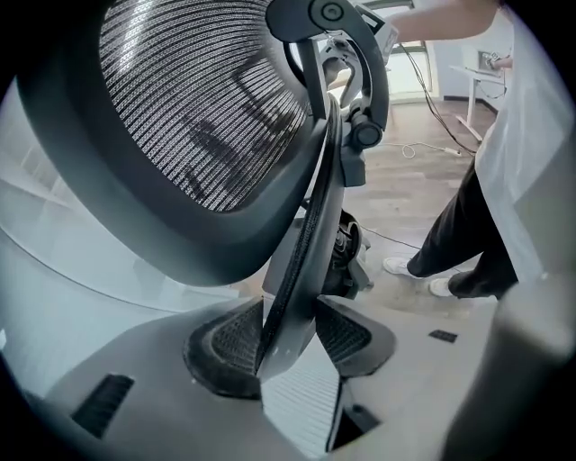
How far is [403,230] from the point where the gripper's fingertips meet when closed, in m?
1.219

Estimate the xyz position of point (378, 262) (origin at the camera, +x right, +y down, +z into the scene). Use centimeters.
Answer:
(69.0, 24.5, 92.2)

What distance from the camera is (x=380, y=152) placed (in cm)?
134.7

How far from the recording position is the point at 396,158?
3.921 feet

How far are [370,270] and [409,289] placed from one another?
316 mm

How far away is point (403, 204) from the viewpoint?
0.983m

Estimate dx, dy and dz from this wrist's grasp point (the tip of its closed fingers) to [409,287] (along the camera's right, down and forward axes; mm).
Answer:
(831, 345, 614)

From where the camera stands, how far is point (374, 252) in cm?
96.9

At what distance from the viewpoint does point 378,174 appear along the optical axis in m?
1.245

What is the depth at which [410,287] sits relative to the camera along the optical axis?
2.352 feet

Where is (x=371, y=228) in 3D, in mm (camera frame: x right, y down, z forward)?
(712, -22, 1068)

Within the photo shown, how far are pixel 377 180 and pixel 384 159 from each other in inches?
13.89

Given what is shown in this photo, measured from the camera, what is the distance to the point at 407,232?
88.5cm

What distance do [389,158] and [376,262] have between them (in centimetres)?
123.2

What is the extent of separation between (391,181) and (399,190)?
14.0cm

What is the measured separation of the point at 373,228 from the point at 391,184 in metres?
0.536

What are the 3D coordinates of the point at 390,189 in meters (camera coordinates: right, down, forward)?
(0.982, -0.400, 1.109)

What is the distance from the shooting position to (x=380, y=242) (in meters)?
0.978

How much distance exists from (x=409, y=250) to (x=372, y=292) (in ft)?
1.394

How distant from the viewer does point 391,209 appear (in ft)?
3.395
